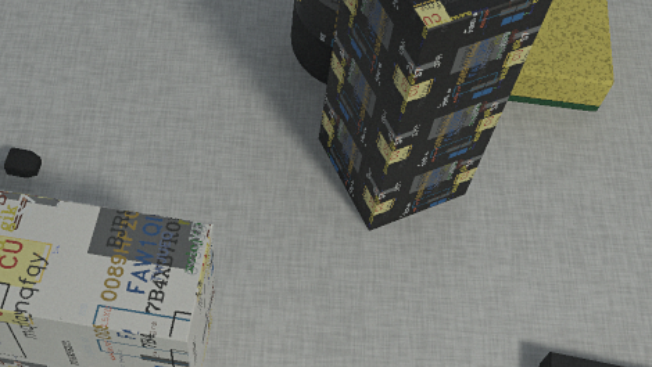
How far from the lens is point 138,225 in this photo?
434 mm

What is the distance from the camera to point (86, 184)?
55.7cm

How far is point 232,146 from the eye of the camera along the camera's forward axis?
1.904 ft

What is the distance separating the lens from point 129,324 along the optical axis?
409 millimetres

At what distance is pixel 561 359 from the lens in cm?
50.7

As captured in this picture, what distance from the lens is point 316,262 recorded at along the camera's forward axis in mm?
545

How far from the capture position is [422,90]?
1.442ft

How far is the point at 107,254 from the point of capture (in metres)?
0.425

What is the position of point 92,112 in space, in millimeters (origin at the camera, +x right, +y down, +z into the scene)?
(-149, -45, 583)

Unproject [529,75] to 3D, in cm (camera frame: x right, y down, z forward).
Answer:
(12.9, -6.9, 59.2)

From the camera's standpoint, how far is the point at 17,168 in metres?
0.546

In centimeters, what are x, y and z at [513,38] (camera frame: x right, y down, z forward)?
(8.8, -6.8, 43.6)
